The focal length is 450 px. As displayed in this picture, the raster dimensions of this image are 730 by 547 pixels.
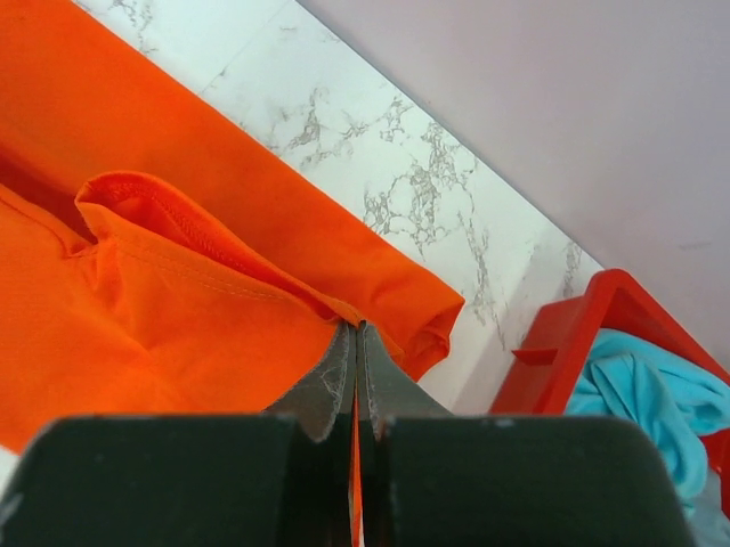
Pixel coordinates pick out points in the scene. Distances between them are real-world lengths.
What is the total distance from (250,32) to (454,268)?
233 millimetres

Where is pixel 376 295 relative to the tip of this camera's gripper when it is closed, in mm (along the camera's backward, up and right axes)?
(-158, 6, 12)

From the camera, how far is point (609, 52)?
26.3cm

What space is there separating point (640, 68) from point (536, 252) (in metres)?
0.166

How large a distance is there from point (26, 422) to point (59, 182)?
130 millimetres

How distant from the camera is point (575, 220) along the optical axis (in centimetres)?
39.0

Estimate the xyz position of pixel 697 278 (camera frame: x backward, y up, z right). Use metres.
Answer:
(-0.374, -0.004, 0.283)

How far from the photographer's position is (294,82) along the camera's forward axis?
0.329m

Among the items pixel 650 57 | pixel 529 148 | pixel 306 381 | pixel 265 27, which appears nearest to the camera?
pixel 306 381

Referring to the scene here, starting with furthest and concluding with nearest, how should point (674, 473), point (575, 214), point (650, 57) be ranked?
point (575, 214), point (674, 473), point (650, 57)

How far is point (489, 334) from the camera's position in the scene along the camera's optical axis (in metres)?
0.355

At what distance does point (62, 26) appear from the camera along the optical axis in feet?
0.878

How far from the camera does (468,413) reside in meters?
0.335

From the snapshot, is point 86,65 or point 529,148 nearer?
point 86,65

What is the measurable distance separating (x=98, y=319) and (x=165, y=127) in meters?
0.128

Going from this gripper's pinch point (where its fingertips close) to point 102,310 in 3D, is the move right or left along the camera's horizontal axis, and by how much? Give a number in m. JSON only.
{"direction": "left", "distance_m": 0.133}

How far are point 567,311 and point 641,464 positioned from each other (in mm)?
331

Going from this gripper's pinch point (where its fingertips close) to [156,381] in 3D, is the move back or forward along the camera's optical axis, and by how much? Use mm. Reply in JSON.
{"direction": "forward", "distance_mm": 81}

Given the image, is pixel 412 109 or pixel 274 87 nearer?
pixel 274 87

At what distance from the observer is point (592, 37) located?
0.854 ft

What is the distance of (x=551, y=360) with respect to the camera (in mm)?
310

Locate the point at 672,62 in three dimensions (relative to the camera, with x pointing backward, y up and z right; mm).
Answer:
(-250, 120, 175)

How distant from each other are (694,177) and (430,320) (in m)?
0.204

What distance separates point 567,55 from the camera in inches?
10.87

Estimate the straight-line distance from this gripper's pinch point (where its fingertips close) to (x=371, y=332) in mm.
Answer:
13

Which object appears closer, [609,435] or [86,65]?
[609,435]

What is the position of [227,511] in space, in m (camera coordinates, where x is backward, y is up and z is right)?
(-0.030, -0.016, -0.009)
